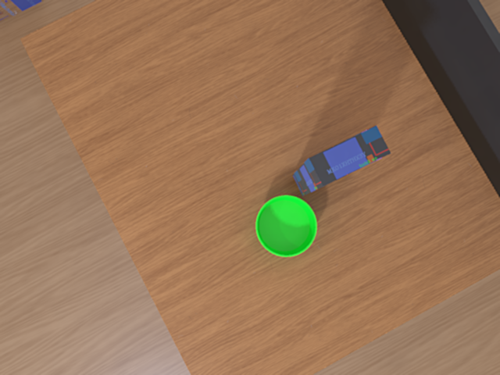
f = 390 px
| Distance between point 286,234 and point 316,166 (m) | 0.26 |
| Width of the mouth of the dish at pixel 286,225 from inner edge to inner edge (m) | 0.12 |
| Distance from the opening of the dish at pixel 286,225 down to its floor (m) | 0.04 |
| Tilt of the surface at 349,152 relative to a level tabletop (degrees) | 0 |
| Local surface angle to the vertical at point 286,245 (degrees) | 90 |
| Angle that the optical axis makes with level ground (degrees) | 85 |
